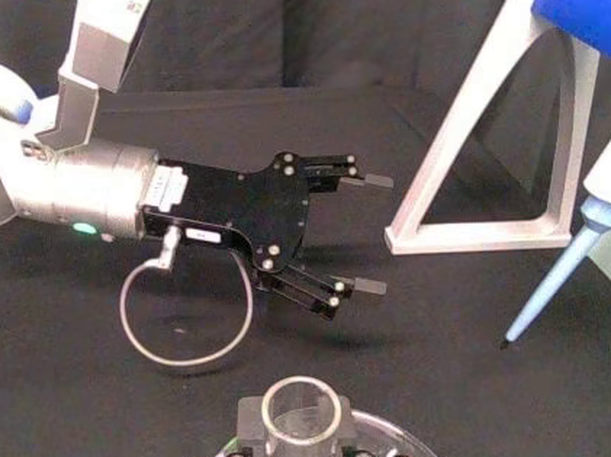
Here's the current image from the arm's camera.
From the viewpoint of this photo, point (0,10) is 64.8 cm away.
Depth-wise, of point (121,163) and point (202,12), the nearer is point (121,163).
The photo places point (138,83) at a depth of 73.6 cm.
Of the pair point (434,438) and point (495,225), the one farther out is point (495,225).
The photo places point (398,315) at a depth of 44.7 cm.
